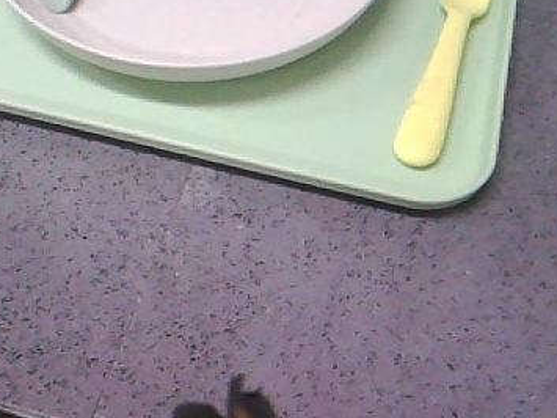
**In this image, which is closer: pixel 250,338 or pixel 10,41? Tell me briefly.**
Pixel 250,338 is nearer.

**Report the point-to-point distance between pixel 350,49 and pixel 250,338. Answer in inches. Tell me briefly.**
Around 6.9 in.

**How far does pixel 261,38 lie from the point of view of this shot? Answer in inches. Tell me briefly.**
Close to 16.3 in.

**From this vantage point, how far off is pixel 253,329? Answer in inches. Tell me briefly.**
Its depth is about 12.6 in.

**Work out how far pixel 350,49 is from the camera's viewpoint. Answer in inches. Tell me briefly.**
16.4 in.

